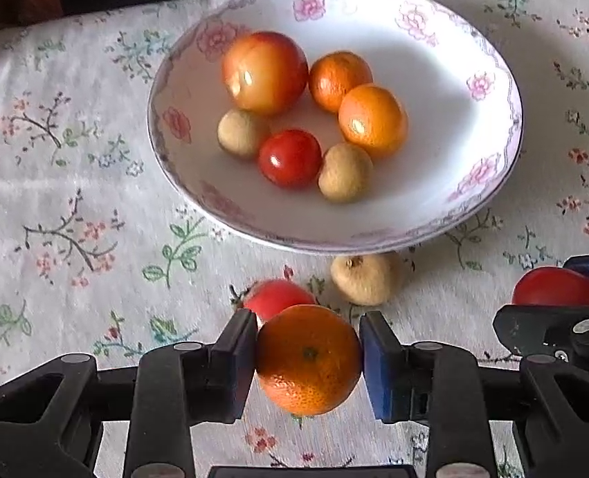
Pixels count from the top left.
Along the viewing direction, how far away is the spot at (x=343, y=7)? Use centimetres. A rough figure will do. Tell me briefly.
Answer:
29 centimeters, roughly.
Distance, the spot at (x=343, y=7) to the spot at (x=164, y=14)? Use centimetres. A rough figure will do. Tell me briefly.
Answer:
Roughly 13 centimeters in a straight line.
Which sits further from the lens, the spot at (x=230, y=308) or the spot at (x=399, y=58)? Answer in a sentence.
Answer:
The spot at (x=399, y=58) is farther.
